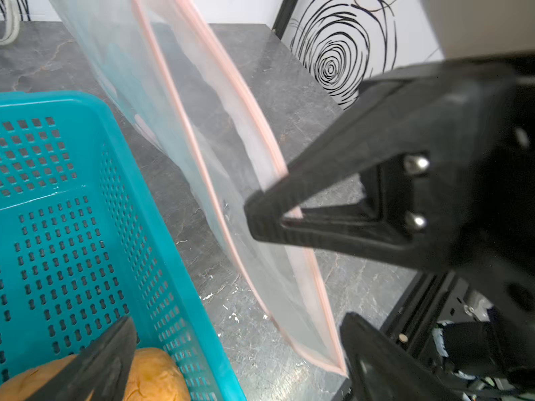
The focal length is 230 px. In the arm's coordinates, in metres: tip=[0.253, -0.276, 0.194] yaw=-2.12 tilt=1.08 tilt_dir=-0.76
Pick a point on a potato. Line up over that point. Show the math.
Potato: pixel (156, 375)
Spot straight below the gripper: (194, 340)
Offset right in the image ≈ -0.020 m
Offset up in the image ≈ -0.021 m
Image right, in the arm's axes = (cos(yaw), sin(yaw)) = (cos(-2.12), sin(-2.12)) = (-0.522, -0.853)
Image up, in the arm's axes = (-sin(yaw), cos(yaw)) = (0.853, -0.522)
Move = offset right · image right + offset up · image up = -0.020 · (-0.522, -0.853) + (-0.021) · (0.853, -0.522) = (-0.007, 0.028) m
Target = tip + move = (0.253, -0.276) + (-0.007, 0.028) = (0.246, -0.248) m
Length of the move = √((-0.007)² + 0.028²) = 0.029 m
Lined up already (within 0.02 m)? 0.029 ≥ 0.02, so no
